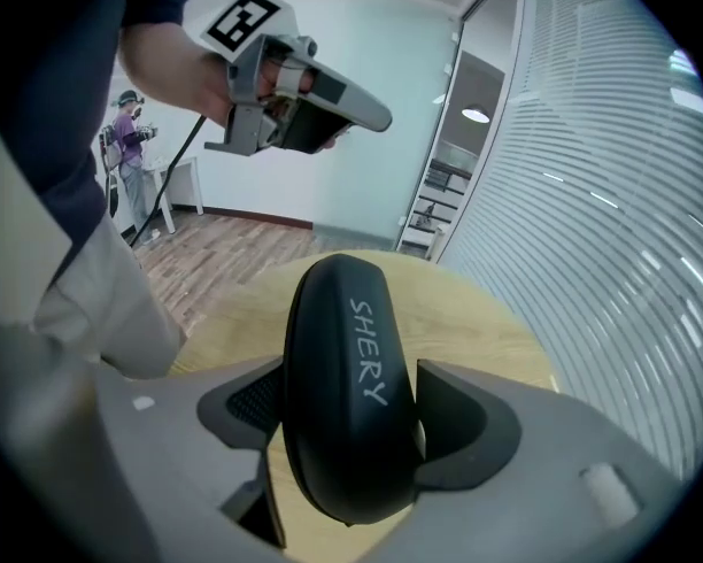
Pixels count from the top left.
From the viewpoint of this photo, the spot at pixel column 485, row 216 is 0.5 m away.
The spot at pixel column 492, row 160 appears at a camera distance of 0.5 m.
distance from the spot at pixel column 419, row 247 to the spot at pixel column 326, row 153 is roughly 1.4 m
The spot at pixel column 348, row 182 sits 1.5 m from the camera.
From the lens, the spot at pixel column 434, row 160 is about 1.4 m away.
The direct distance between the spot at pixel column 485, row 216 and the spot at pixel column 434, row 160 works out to 1.4 m.
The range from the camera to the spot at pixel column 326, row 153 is 1.3 m.
